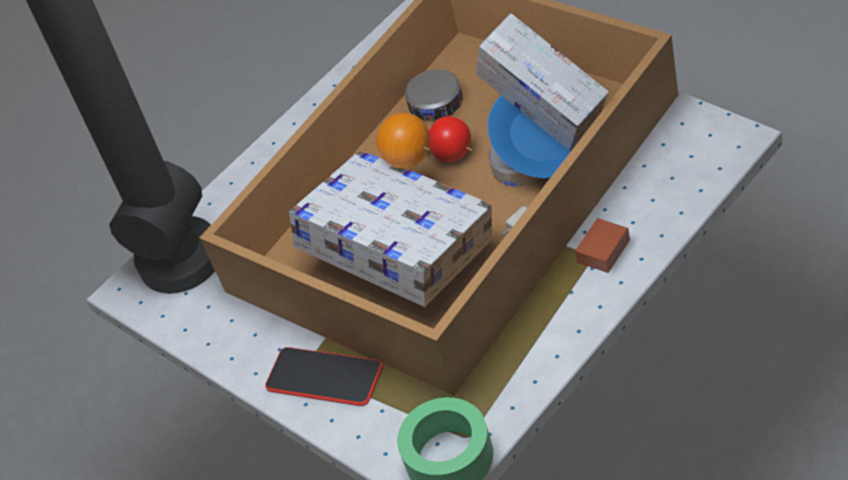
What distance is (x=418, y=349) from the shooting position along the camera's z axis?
6.634 feet

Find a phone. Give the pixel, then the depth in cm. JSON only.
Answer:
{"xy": [324, 376], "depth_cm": 211.5}

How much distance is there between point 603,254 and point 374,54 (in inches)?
18.98

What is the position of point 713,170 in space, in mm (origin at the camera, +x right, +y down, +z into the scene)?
(406, -97, 2226)

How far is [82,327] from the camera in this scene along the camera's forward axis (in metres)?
3.160

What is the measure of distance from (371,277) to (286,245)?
214 millimetres

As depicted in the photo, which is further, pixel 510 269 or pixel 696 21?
pixel 696 21

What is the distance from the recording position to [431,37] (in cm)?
246.0

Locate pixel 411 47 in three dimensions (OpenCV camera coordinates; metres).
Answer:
(-0.019, -0.294, 2.424)

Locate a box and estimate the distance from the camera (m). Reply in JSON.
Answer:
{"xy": [540, 81], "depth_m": 2.172}

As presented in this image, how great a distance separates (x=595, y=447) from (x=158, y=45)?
61.13 inches

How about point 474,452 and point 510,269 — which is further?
point 510,269

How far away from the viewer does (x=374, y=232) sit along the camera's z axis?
6.933 ft

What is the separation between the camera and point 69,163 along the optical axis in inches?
137.34

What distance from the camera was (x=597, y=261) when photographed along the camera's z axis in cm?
213.4

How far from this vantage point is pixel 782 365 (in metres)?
2.767

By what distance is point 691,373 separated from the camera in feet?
9.169

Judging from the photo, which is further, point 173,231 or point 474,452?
point 173,231

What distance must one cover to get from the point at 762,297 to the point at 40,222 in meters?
1.524
